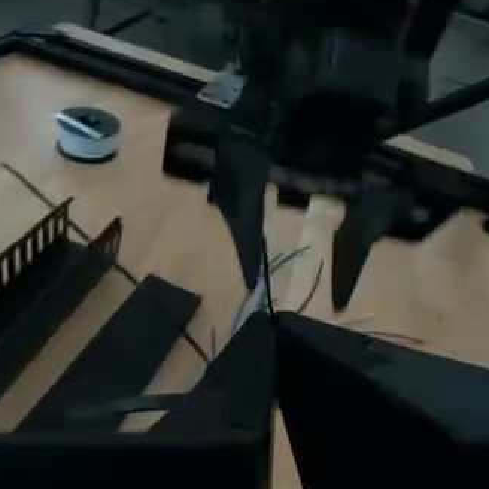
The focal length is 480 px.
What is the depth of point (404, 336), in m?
0.431
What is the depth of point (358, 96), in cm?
26.0
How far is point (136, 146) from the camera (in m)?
0.571
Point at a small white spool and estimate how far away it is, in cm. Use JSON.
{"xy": [90, 125], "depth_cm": 51.6}
